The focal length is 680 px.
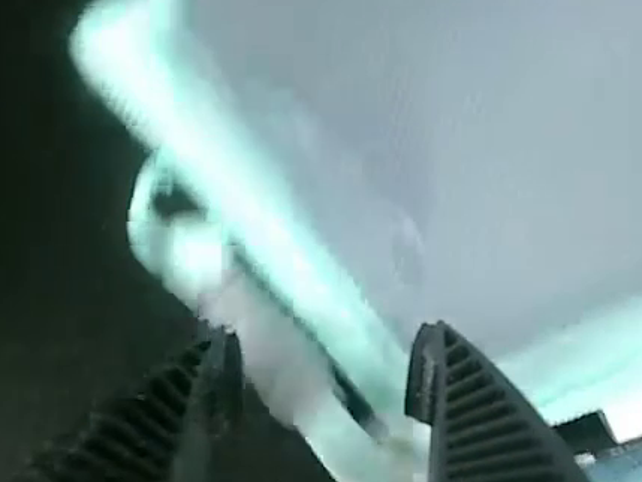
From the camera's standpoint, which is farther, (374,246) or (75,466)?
(374,246)

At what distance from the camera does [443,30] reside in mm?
137

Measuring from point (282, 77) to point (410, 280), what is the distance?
0.056 m

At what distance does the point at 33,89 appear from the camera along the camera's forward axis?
139 millimetres

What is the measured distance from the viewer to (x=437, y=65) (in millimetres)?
140

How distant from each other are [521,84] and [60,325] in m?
0.119

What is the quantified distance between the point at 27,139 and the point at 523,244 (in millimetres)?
112

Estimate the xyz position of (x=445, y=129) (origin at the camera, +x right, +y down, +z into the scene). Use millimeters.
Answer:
(26, -23, 146)

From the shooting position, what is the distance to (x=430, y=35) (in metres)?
0.137

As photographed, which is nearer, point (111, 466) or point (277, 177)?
point (111, 466)

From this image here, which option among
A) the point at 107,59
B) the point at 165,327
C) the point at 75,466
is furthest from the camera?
the point at 165,327

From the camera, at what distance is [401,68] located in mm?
140

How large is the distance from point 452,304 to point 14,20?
0.113m

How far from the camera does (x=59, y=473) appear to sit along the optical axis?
0.286 feet

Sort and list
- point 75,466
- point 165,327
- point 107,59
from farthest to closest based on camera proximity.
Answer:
point 165,327
point 107,59
point 75,466

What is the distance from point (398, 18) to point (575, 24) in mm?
35

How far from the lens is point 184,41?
0.135m

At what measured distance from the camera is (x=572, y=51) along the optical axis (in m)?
0.140

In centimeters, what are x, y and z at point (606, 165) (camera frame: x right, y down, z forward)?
(6.1, -1.6, 15.1)

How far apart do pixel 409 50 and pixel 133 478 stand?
0.095 metres

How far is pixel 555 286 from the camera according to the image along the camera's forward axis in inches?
6.38

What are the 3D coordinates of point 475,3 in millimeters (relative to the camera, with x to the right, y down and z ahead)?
(30, -46, 135)
